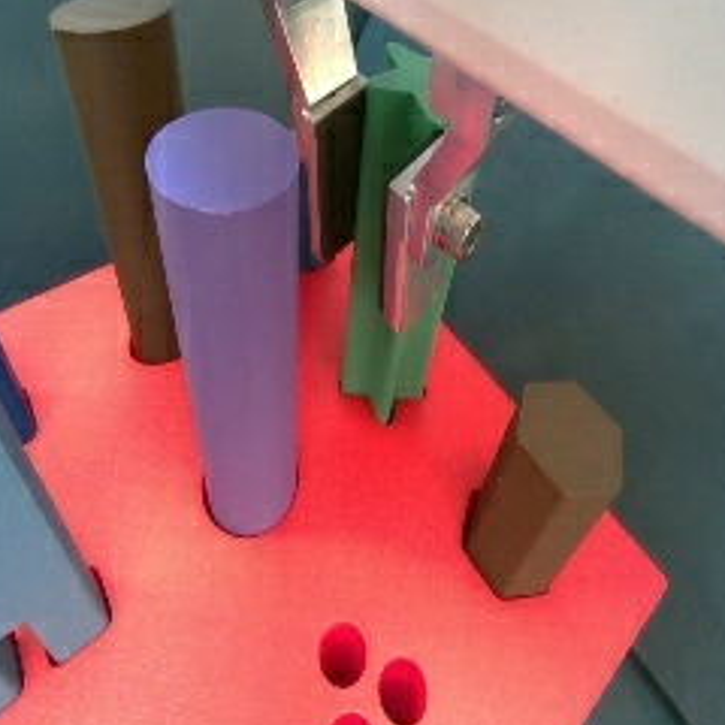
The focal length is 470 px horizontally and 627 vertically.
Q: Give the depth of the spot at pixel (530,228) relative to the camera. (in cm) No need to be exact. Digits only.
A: 25
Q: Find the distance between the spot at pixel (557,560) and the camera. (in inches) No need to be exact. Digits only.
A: 6
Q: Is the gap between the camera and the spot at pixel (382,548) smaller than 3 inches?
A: Nope
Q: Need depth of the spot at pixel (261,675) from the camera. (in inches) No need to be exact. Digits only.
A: 6
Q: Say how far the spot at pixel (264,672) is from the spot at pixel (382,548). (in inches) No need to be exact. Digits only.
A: 2
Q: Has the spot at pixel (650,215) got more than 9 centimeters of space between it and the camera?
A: Yep
